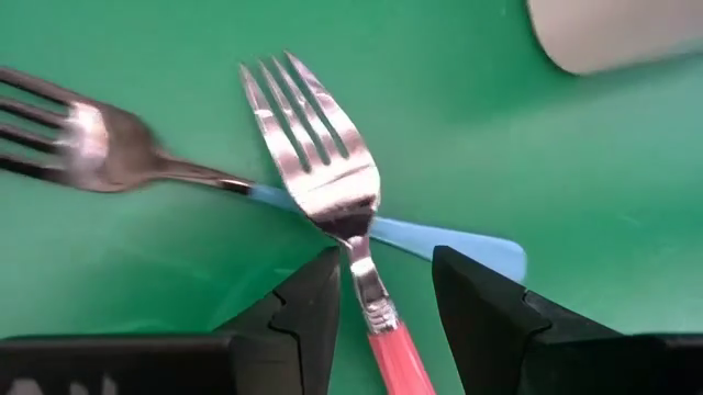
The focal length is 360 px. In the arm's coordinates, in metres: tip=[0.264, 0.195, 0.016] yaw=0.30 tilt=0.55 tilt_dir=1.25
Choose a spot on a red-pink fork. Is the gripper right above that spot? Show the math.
Red-pink fork: pixel (352, 209)
Where the gripper would land: (376, 260)
Error right in the picture ≈ -0.010 m
Error up in the picture ≈ 0.017 m
Picture right, in the arm's axes = (cos(yaw), sin(yaw)) = (cos(0.30), sin(0.30)) = (0.955, 0.296)
Picture up, in the arm's axes = (-sin(yaw), cos(yaw)) = (-0.296, 0.955)
Move = error right × picture right + error up × picture up = -0.010 × (0.955, 0.296) + 0.017 × (-0.296, 0.955) = (-0.015, 0.013) m
Goal = tip + move = (0.264, 0.195) + (-0.015, 0.013) = (0.249, 0.208) m
Distance to move = √((-0.015)² + 0.013²) = 0.01985 m
Lined up (within 0.02 m)? 0.01985 < 0.02, so yes
